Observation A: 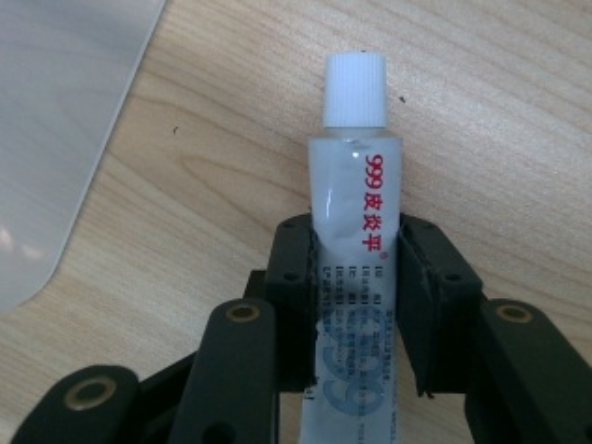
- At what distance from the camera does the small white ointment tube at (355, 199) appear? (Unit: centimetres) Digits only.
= 8
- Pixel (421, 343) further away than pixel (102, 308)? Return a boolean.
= False
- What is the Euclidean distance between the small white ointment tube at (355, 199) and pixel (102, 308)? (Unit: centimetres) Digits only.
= 9
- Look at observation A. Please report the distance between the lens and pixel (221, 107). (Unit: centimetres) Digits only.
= 11
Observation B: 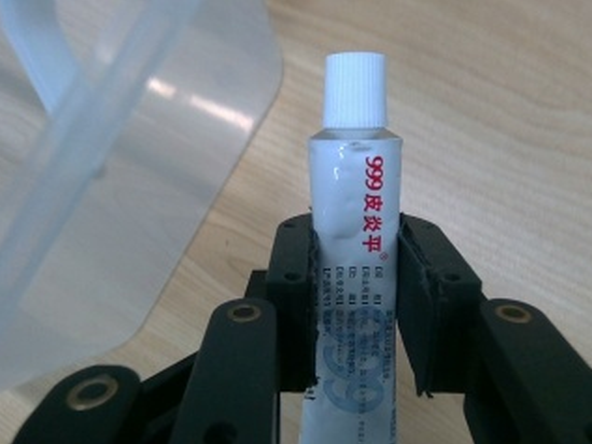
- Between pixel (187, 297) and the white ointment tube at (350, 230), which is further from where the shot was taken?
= pixel (187, 297)
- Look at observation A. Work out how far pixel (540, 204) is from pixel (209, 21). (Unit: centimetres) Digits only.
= 10
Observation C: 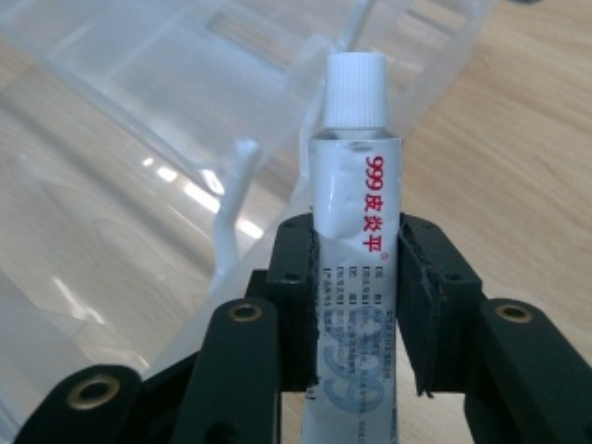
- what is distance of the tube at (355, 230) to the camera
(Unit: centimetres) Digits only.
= 9
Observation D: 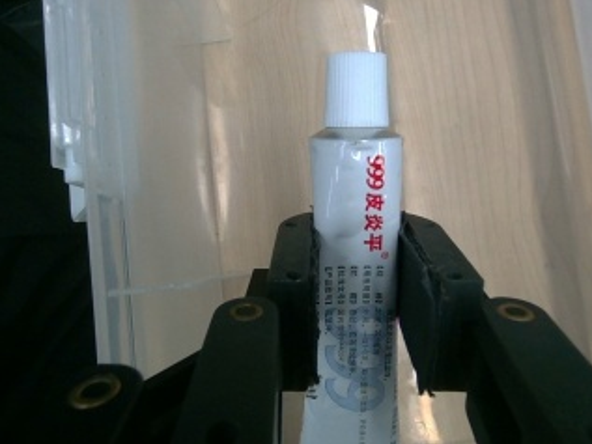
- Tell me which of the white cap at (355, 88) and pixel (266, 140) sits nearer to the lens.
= white cap at (355, 88)
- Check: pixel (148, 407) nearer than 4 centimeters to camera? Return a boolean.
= False
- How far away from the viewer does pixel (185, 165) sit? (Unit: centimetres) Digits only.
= 21
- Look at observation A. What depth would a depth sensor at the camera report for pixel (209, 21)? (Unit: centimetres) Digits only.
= 11
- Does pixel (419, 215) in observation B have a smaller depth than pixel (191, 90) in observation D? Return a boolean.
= True
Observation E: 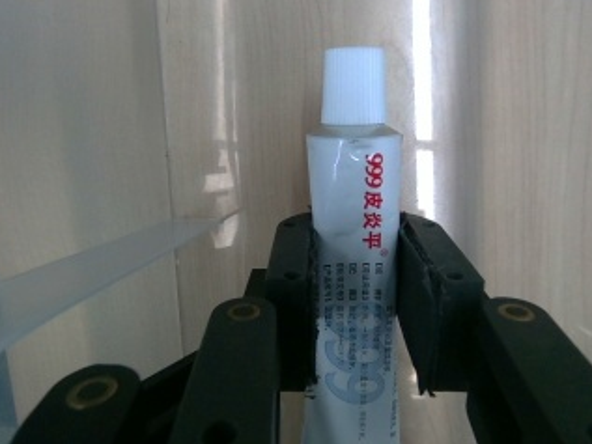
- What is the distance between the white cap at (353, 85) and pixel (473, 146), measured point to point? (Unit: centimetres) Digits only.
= 5
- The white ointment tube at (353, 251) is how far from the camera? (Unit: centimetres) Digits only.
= 9
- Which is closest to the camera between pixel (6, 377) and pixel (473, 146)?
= pixel (473, 146)
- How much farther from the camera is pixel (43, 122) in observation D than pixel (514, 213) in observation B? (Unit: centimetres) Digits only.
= 6
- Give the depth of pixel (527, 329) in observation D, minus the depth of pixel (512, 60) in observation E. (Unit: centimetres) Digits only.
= -5
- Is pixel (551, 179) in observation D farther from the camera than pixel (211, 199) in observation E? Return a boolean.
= True
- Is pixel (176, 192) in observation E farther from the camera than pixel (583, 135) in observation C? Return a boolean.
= False
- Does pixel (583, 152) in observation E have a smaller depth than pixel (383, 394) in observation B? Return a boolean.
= False
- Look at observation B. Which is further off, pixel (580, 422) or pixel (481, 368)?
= pixel (481, 368)
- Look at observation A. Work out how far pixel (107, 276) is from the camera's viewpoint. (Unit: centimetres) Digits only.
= 12
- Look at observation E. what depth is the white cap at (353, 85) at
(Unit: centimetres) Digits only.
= 8
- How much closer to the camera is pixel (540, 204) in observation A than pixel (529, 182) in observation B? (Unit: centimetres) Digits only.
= 7
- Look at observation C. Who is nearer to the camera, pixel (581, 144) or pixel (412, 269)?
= pixel (412, 269)
